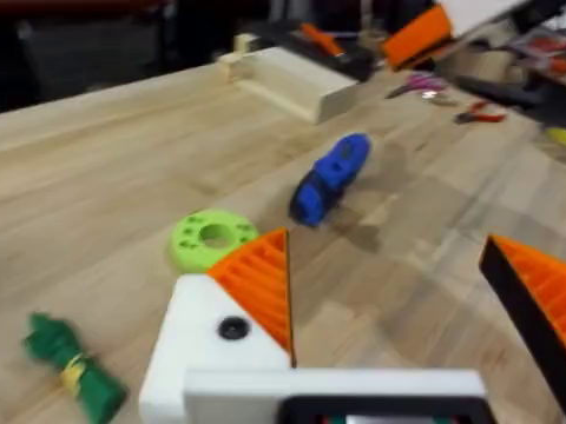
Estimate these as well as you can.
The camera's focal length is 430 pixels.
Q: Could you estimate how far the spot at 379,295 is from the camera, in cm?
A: 43.7 centimetres, roughly.
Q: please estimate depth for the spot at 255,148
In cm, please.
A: Close to 61.5 centimetres.
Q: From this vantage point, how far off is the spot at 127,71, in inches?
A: Estimated at 103.8 inches.
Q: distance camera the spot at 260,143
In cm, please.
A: 63.2 centimetres, roughly.
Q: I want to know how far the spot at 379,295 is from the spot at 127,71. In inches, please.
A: Close to 102.7 inches.
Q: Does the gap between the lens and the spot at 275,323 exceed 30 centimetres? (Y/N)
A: N
